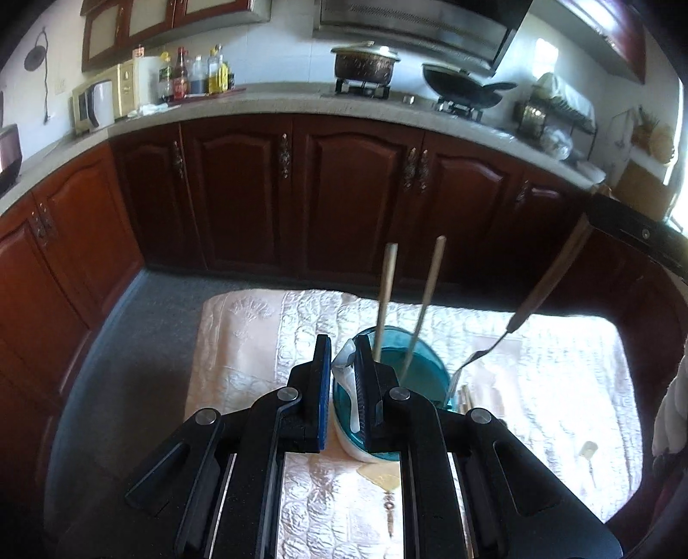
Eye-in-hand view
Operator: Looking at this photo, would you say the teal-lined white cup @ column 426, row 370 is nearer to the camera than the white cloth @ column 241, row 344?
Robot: Yes.
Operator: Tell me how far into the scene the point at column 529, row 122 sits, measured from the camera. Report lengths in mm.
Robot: 917 millimeters.
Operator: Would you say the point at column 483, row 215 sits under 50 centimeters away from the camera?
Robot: No.
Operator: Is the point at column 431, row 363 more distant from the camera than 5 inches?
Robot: Yes.
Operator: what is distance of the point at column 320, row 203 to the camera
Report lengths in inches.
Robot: 34.4 inches.
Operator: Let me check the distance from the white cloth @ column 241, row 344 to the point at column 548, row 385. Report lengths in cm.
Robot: 51.0 centimeters.
